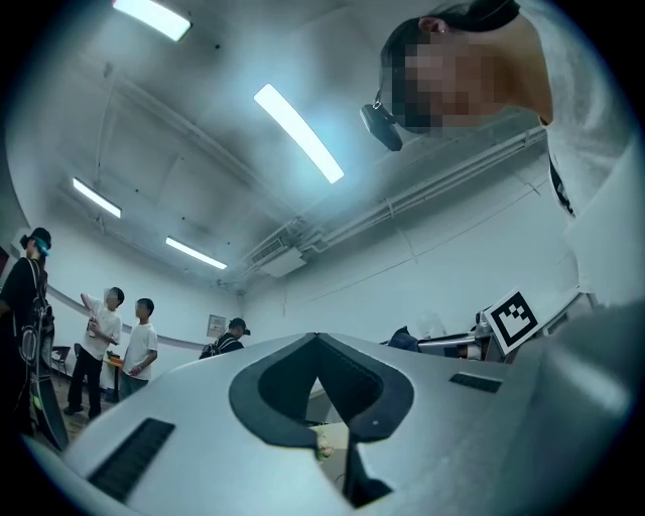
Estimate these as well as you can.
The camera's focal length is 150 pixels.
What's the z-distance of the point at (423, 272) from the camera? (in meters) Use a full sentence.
Along the camera's viewing axis, the point at (423, 272) is 1.88 m out.
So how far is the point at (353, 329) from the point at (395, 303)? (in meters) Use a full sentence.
distance from the point at (353, 329) to the point at (395, 303) is roughly 0.74 m
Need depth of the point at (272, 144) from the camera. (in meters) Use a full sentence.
The z-distance from the camera to the point at (272, 144) is 1.79 m.
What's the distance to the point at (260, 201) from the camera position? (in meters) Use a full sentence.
Relative to the camera, the point at (260, 201) sits at a depth of 2.29 m.
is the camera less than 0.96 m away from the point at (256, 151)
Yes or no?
No.
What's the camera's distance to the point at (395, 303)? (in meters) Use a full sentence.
The camera sees the point at (395, 303) at a depth of 1.95 m.
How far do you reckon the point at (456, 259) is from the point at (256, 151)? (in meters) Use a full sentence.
The point at (456, 259) and the point at (256, 151) are 3.16 m apart.
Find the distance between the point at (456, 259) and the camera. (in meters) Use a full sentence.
The point at (456, 259) sits 1.67 m from the camera.
